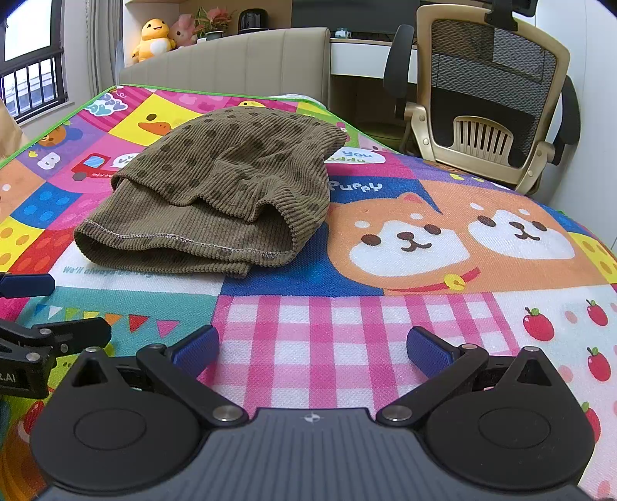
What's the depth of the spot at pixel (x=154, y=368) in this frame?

Approximately 6.9 centimeters.

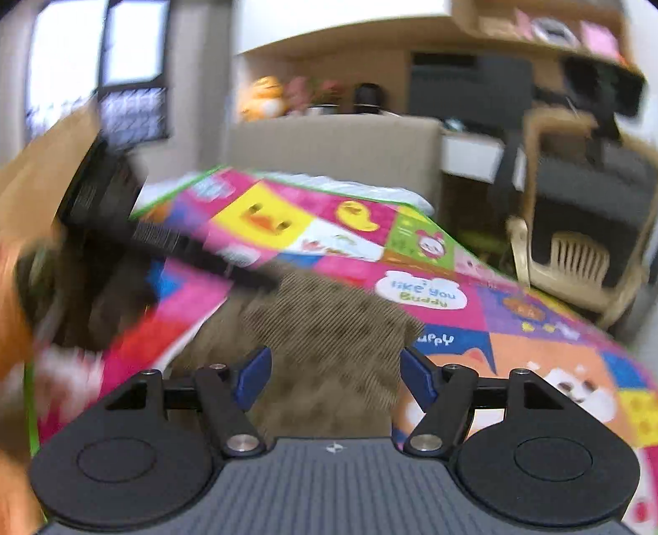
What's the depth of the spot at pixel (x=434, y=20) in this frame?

Approximately 102.8 centimeters.

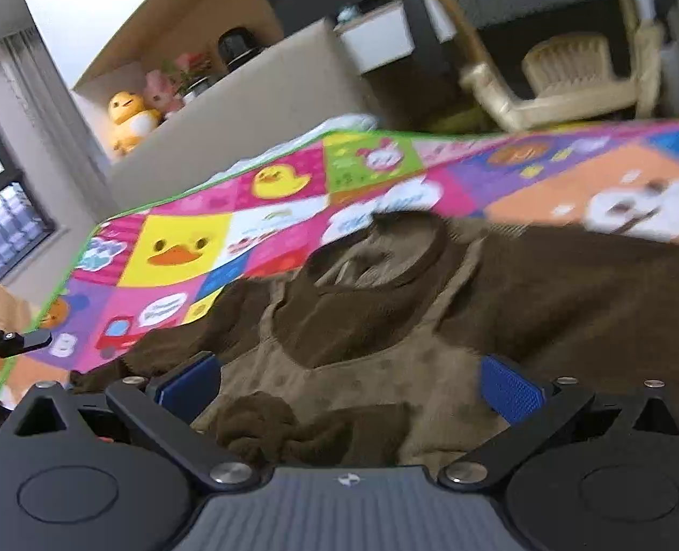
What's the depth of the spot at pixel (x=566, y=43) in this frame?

Approximately 62.6 centimeters.

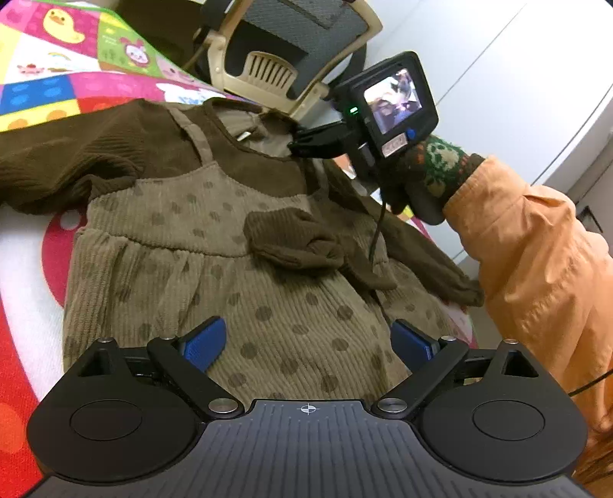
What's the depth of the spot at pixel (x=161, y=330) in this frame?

Approximately 11.8 centimeters.

